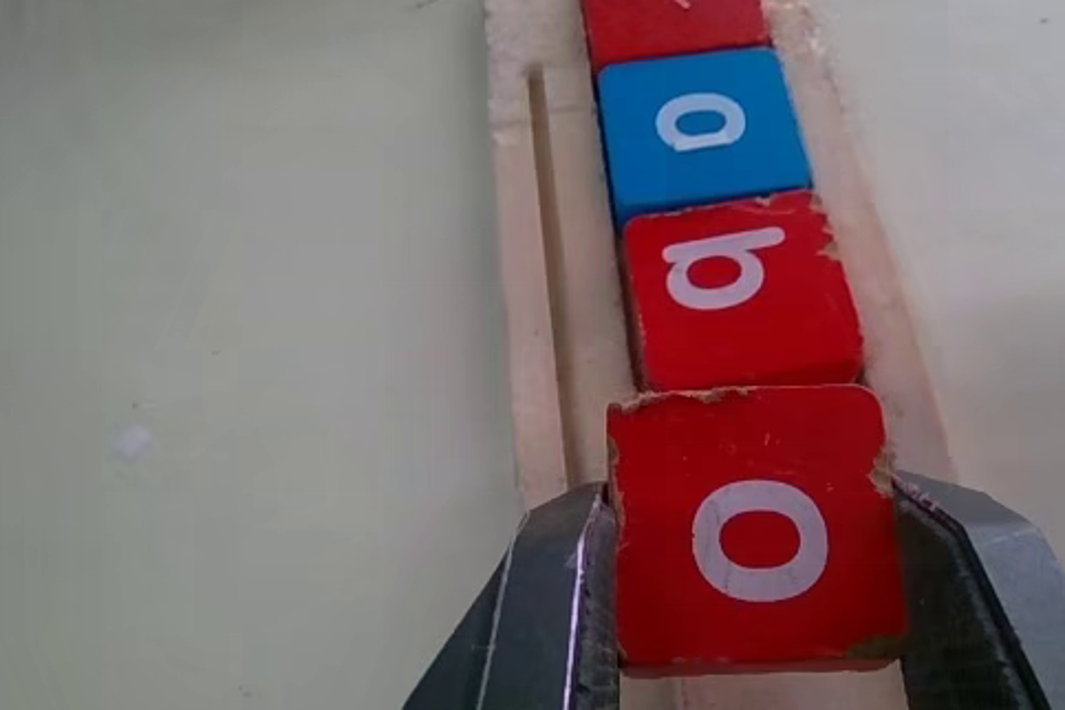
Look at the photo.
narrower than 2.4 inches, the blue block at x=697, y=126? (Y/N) Y.
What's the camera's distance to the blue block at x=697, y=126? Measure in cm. The blue block at x=697, y=126 sits about 13.9 centimetres away.
